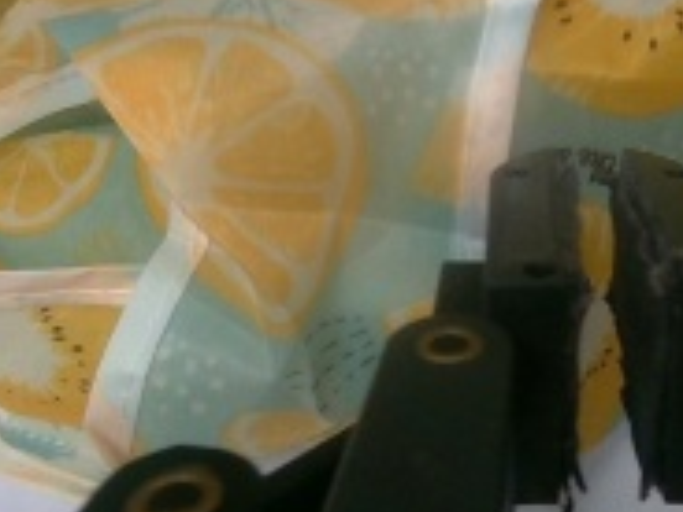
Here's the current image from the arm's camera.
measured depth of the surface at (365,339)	13 centimeters.
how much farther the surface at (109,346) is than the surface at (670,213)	4 centimeters.
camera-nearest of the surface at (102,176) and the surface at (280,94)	The surface at (280,94).
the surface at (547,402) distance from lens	8 centimeters.
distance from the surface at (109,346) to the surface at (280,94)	4 centimeters.
